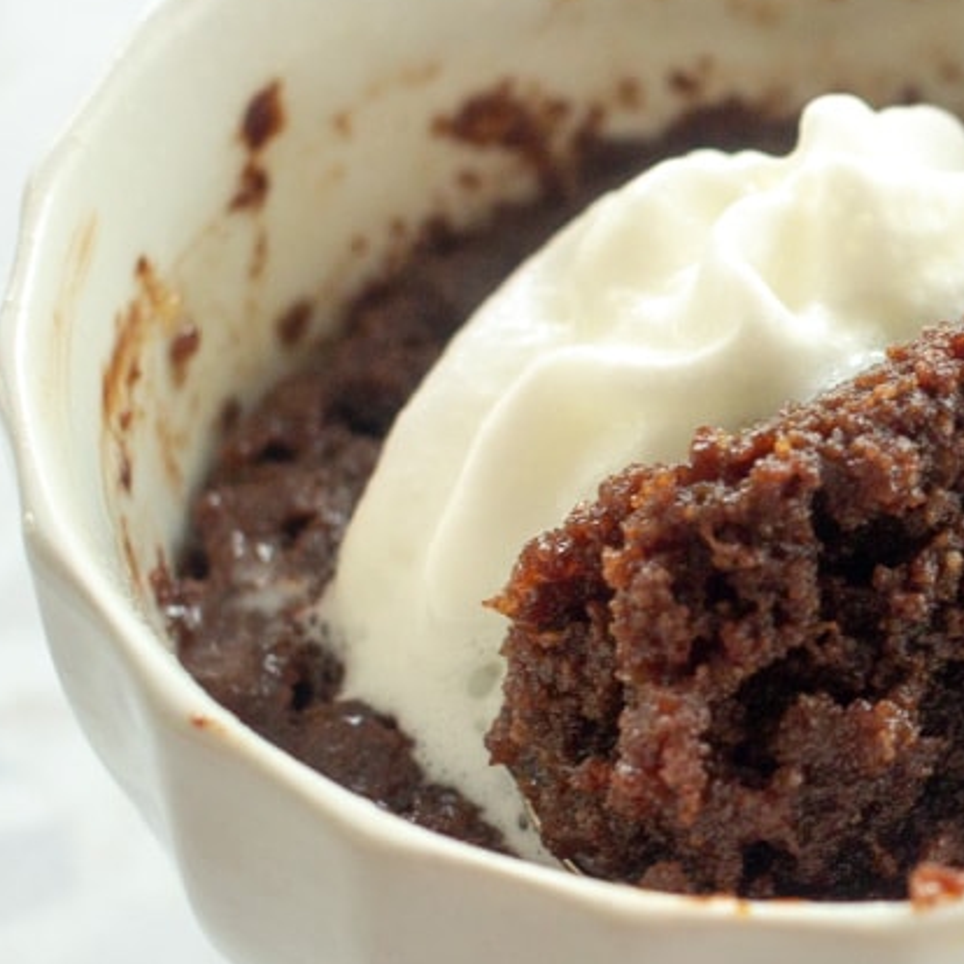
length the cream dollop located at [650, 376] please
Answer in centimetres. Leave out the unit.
5

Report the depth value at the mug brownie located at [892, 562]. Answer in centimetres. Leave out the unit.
19

